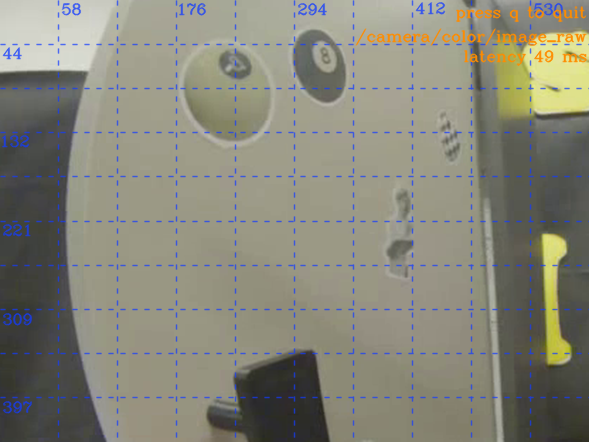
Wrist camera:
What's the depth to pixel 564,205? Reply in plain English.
About 0.789 metres from the camera.

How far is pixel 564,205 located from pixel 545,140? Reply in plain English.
0.161 metres or so.

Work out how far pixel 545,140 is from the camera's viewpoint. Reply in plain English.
Maybe 0.833 metres.

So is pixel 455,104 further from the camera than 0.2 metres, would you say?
Yep.

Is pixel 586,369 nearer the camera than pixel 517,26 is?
Yep.

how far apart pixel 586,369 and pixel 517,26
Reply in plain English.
That's roughly 0.897 metres.

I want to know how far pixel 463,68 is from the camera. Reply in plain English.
I'd estimate 0.402 metres.

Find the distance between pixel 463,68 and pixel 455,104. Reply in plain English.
Straight line: 0.060 metres.

